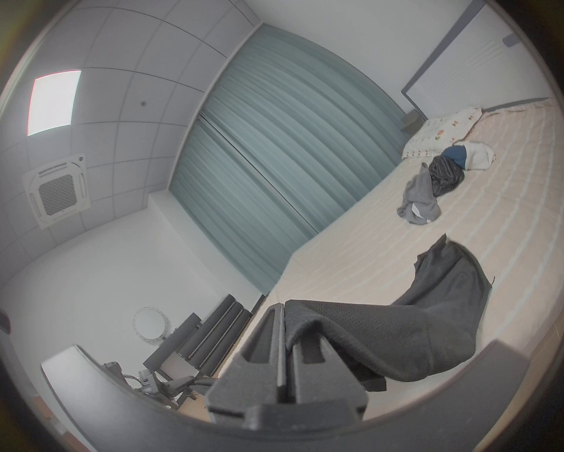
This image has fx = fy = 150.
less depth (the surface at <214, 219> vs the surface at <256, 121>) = surface at <256, 121>
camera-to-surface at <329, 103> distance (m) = 1.3
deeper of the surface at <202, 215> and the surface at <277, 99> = surface at <202, 215>
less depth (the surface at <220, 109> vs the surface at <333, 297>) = surface at <333, 297>
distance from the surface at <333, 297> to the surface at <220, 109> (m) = 2.5
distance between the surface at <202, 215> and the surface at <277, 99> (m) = 2.2
